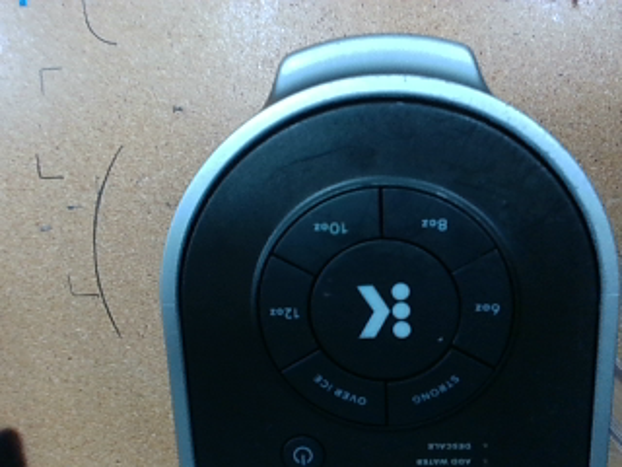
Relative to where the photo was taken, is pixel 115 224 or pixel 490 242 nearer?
pixel 490 242

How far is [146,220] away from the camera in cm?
47.6

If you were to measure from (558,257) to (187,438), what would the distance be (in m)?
0.113

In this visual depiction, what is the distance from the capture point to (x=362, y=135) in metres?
0.145

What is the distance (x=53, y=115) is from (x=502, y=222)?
0.410 m

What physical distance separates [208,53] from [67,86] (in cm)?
11.3

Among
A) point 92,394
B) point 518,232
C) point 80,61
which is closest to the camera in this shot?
point 518,232

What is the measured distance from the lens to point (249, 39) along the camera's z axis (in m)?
0.438

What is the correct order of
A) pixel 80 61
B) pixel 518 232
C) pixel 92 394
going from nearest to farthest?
pixel 518 232, pixel 80 61, pixel 92 394

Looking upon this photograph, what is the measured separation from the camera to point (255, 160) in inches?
5.87

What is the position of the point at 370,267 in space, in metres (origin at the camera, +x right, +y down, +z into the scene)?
(0.013, 0.009, 0.153)

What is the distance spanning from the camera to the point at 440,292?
153 mm

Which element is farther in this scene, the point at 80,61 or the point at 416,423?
the point at 80,61

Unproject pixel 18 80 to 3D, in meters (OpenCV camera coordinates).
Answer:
(-0.231, -0.116, 0.456)

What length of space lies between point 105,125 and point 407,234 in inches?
14.63

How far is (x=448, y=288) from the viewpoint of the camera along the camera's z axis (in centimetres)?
15.3

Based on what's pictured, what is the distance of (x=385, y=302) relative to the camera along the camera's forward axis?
0.508ft

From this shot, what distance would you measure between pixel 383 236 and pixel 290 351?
40mm

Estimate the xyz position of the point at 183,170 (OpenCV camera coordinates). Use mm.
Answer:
(-107, -49, 465)

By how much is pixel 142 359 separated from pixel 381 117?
0.419 meters

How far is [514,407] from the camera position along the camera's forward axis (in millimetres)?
161

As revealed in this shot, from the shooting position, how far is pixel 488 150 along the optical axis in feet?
0.474
